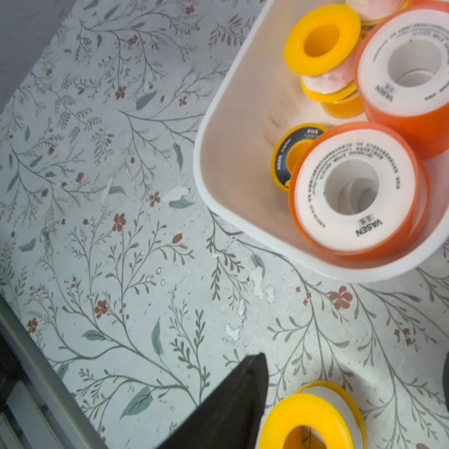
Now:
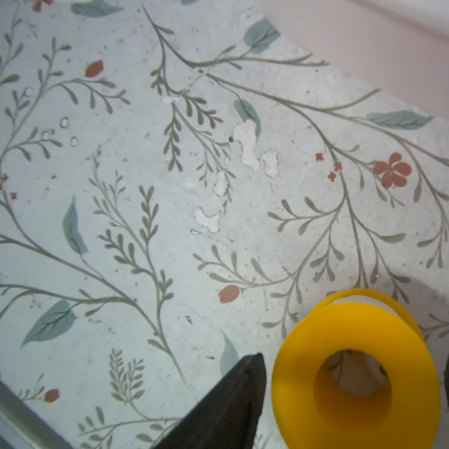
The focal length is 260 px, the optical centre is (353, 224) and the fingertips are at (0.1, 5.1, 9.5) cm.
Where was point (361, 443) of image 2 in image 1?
out of view
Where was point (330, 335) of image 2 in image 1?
[292, 416]
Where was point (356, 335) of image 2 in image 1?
[307, 416]
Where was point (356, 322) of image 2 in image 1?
[304, 408]
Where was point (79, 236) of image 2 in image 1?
[159, 343]
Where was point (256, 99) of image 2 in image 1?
[263, 254]
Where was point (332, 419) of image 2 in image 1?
out of view
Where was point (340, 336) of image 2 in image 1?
[298, 417]
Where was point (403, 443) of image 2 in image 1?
out of view
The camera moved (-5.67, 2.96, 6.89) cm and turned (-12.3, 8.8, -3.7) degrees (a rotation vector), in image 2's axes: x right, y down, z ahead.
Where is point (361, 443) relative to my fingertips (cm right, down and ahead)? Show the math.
Same point in image 1: out of view, so can't triangulate
Depth by eye: about 8.6 cm
Right of the camera: about 0.3 cm
Down from the camera: about 6.8 cm
From the fingertips = (right, down, depth) - fingertips = (0.3, 6.8, 8.6) - (0.1, 5.1, 9.5) = (0.2, 1.7, -0.9) cm
Is that point where the fingertips would close? maybe
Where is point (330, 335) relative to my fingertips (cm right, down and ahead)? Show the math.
Same point in image 1: (292, 416)
Lens distortion: small
Corrected for the turn = (292, 416) rotated by (12.3, -8.8, 3.7) degrees = (248, 342)
Disparity in x = 248 - 330 = -82 px
Pixels from centre = 248 - 353 = -105 px
Depth = (focal length * move right - pixels from centre * move ahead) / disparity = (260 * (-5.67) - (-105) * 6.89) / (-82) = (-1474.2 - (-723.45)) / (-82) = -750.75 / (-82) = 9.2 cm
Right of the camera: about -0.8 cm
Down from the camera: about 3.6 cm
From the fingertips = (right, down, depth) - fingertips = (-0.8, 3.6, 9.2) - (0.1, 5.1, 9.5) = (-0.9, -1.5, -0.3) cm
Is that point where the fingertips would close? maybe
